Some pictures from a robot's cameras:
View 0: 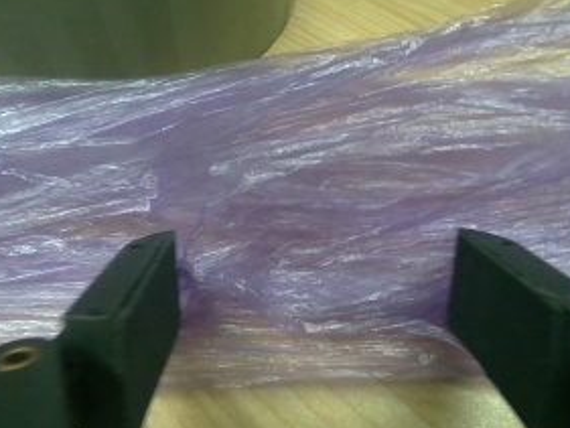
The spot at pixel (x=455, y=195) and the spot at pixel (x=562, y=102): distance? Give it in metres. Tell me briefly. Around 0.055 m.
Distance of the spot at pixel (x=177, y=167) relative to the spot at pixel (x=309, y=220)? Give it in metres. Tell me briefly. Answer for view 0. It's about 0.038 m.
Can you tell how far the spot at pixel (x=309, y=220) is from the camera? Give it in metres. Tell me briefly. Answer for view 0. About 0.103 m.
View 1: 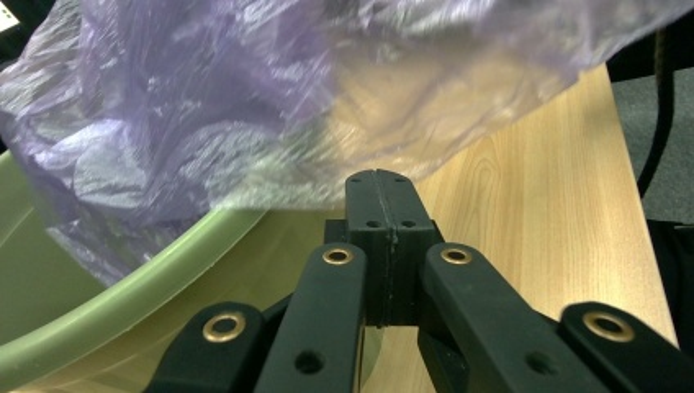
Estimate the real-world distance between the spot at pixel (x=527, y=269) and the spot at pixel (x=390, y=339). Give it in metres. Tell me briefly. 0.116 m
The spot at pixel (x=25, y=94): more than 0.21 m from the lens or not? No
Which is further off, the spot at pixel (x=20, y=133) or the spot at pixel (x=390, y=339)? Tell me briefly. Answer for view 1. That's the spot at pixel (x=390, y=339).
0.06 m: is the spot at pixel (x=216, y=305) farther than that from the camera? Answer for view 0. Yes
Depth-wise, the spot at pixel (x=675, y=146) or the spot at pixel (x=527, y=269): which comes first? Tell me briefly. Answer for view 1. The spot at pixel (x=527, y=269) is closer to the camera.
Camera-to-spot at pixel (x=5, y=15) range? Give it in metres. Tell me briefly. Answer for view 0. Estimated at 0.113 m.
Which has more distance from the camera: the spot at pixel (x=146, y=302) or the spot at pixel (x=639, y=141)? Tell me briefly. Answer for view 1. The spot at pixel (x=639, y=141) is further.
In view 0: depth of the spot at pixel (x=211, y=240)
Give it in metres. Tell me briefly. I'd estimate 0.100 m.
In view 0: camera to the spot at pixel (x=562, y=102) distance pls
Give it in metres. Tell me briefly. About 0.134 m.
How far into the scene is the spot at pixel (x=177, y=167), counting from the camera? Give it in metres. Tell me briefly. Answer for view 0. I'd estimate 0.115 m.
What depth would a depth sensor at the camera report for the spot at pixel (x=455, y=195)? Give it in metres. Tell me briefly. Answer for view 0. Estimated at 0.111 m.
